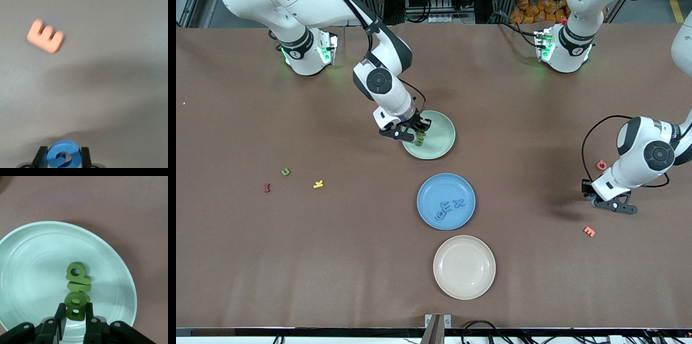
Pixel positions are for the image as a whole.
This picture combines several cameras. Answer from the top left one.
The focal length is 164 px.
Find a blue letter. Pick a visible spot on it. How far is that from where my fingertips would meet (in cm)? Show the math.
Where the fingertips would meet: at (63, 160), depth ≈ 16.4 cm
Blue letter: at (63, 157), depth ≈ 15.6 cm
Ahead = object depth − fingertip depth = 15.6 − 16.4 = -0.8 cm
Right of the fingertips ≈ 0.0 cm
Down from the fingertips ≈ -0.7 cm
Total distance = √(ahead² + right² + down²) = √((-0.8)² + 0.0² + (-0.7)²) = 1.1 cm
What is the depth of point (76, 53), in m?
0.16
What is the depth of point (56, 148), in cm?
15.3
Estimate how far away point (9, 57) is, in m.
0.16
